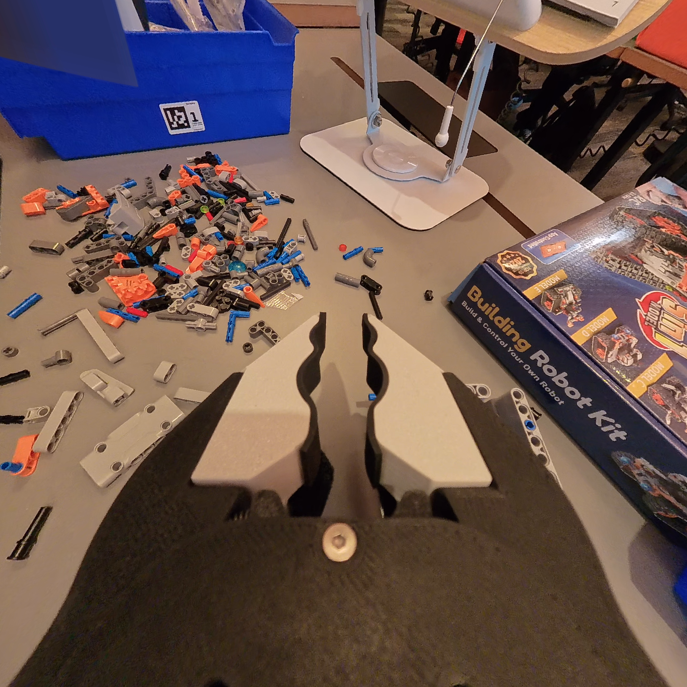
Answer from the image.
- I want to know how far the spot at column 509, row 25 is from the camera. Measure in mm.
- 203 mm
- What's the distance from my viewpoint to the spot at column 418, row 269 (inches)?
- 11.6 in
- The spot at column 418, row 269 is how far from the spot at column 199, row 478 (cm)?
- 27.7 cm
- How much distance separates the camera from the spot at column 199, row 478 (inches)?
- 2.5 in
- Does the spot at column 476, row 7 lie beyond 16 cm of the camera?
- yes
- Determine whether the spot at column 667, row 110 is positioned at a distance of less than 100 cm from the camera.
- no
